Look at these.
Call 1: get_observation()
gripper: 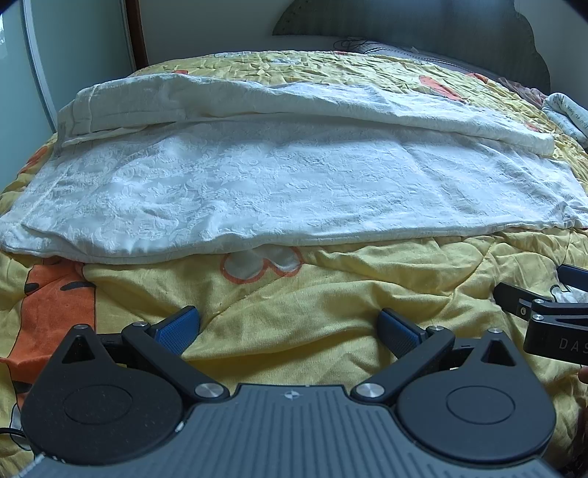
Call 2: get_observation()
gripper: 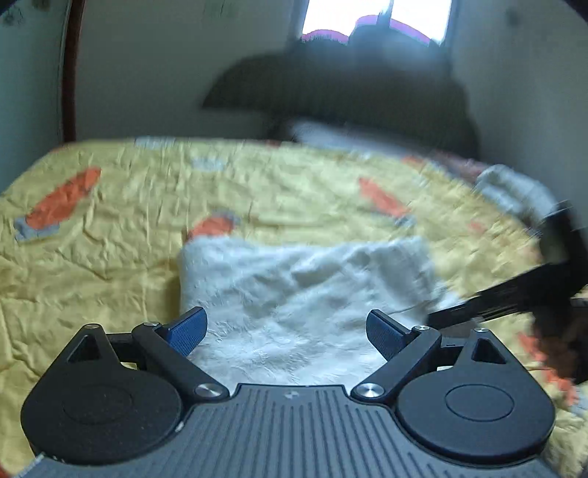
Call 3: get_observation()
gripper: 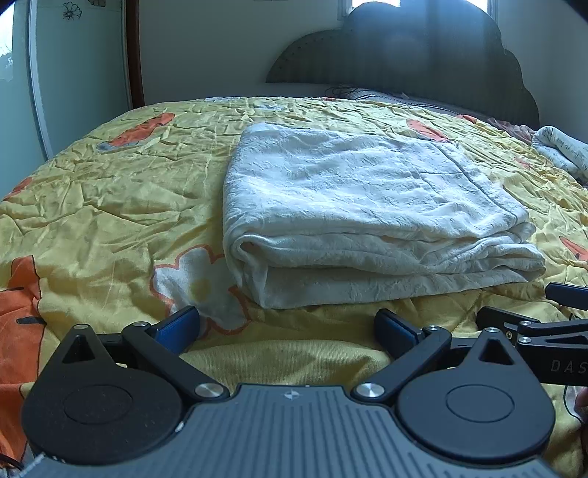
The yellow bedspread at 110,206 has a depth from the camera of 221 mm.
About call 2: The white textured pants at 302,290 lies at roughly 235 mm from the camera.
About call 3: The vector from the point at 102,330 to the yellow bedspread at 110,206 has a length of 149 mm.
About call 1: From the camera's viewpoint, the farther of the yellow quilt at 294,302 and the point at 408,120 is the point at 408,120.
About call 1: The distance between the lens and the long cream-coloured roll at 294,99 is 259 mm.
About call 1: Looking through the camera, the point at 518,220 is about 187 mm away.
